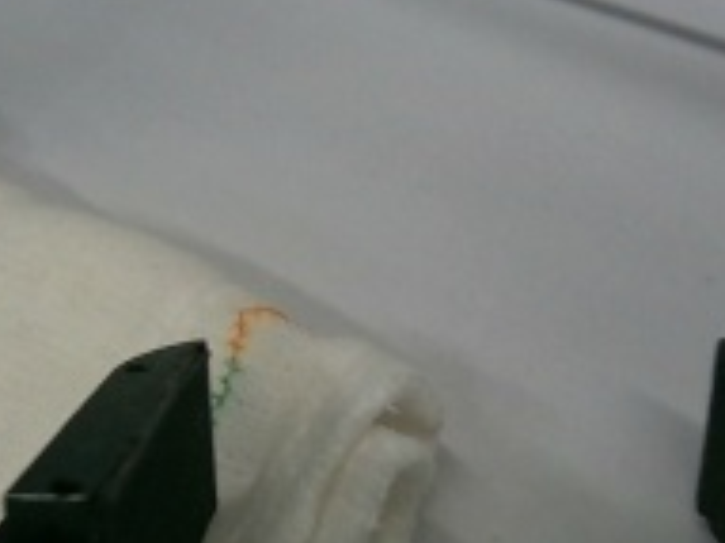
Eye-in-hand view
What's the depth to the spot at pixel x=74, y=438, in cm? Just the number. 7.1
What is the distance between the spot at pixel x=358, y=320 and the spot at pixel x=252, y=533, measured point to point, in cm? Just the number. 5.2
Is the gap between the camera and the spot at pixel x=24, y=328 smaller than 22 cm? Yes
